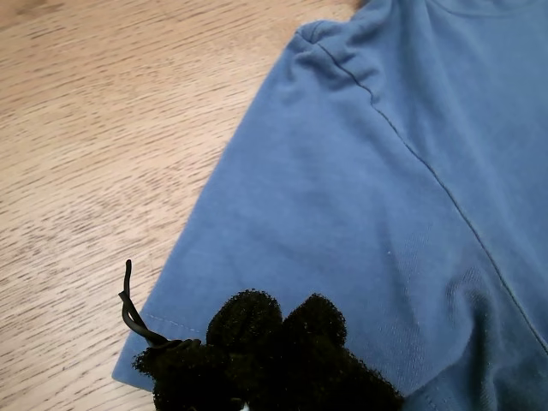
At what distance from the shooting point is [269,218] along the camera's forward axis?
0.475 ft

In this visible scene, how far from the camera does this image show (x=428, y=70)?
17.7 centimetres

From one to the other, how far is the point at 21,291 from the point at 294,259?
0.122m

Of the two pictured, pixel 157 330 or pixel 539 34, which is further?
pixel 539 34

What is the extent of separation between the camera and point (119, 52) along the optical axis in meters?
0.178

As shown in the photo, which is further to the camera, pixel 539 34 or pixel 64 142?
pixel 539 34

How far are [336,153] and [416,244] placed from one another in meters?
0.060

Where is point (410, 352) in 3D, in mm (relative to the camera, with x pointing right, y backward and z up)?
(55, -122, -62)

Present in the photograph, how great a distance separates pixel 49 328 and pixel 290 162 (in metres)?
0.132

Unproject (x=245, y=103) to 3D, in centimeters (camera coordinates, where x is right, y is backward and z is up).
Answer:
(-1.8, -17.3, 5.8)

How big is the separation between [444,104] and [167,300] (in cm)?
17.9

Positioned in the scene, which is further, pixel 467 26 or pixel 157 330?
pixel 467 26

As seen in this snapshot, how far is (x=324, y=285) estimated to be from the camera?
13.4 cm

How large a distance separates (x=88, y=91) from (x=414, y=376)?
213 mm

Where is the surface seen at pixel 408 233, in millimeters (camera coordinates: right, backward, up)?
(63, -143, -15)

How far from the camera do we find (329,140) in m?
0.162

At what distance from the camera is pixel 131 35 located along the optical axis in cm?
18.3

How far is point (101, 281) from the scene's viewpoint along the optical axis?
0.134 meters

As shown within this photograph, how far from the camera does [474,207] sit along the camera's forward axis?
0.488ft

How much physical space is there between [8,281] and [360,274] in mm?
158

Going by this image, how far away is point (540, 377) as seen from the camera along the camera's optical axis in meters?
0.116
